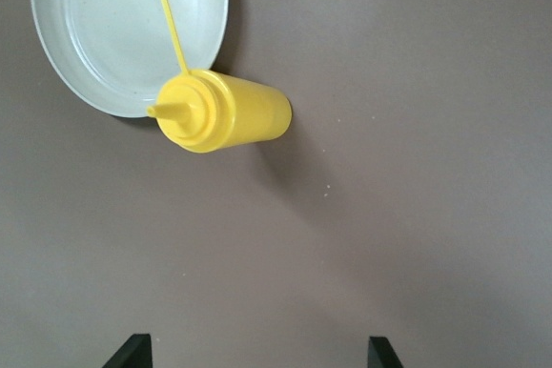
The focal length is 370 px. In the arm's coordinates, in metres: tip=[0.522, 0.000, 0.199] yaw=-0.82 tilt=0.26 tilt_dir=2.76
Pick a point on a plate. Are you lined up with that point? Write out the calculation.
Plate: at (101, 28)
Where the gripper would land: (323, 226)
Gap right in the image: about -0.216 m
Gap up in the image: about 0.191 m
Image right, in the arm's axes = (cos(yaw), sin(yaw)) = (cos(-0.82), sin(-0.82)) = (0.682, -0.731)
Image up, in the arm's axes = (-sin(yaw), cos(yaw)) = (0.731, 0.682)
Move = gap right * image right + gap up * image up = -0.216 * (0.682, -0.731) + 0.191 * (0.731, 0.682) = (-0.008, 0.288) m
Target = tip + move = (0.522, 0.000) + (-0.008, 0.288) = (0.514, 0.288) m
Distance to move = sqrt((-0.008)^2 + 0.288^2) = 0.288 m
Lined up (within 0.02 m)? 0.288 >= 0.02, so no
